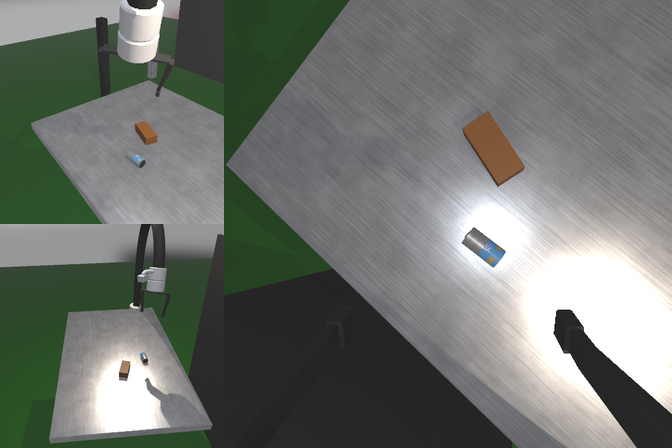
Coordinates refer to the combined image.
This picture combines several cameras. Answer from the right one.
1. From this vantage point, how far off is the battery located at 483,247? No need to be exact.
35 centimeters, roughly.
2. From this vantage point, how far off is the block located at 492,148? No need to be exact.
35 centimeters, roughly.
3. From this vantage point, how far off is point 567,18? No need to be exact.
37 centimeters, roughly.
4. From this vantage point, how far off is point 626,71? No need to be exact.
35 centimeters, roughly.
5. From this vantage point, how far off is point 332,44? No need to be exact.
41 centimeters, roughly.
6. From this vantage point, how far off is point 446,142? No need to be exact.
39 centimeters, roughly.
